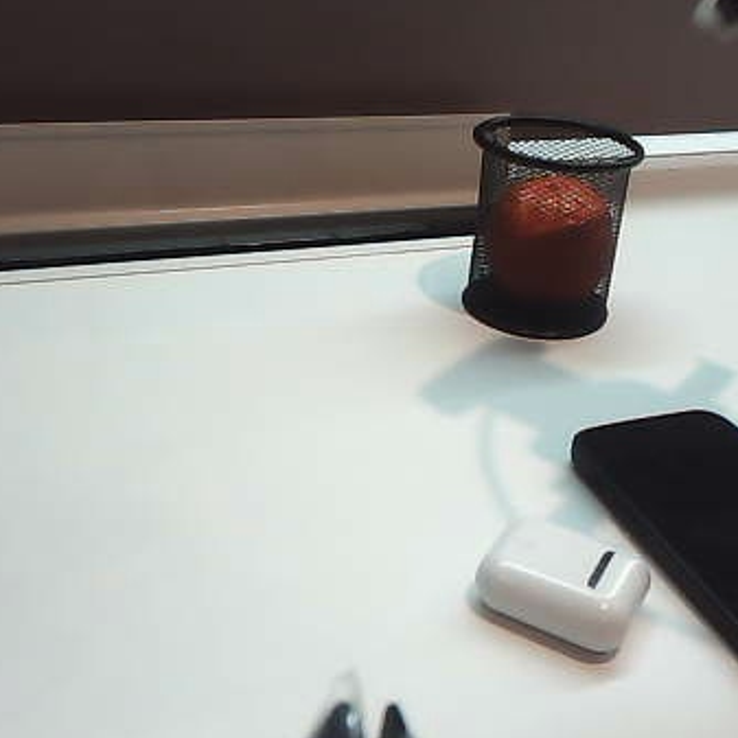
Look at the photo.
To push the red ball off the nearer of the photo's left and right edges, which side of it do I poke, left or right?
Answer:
left
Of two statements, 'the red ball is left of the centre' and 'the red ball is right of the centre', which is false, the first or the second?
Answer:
the first
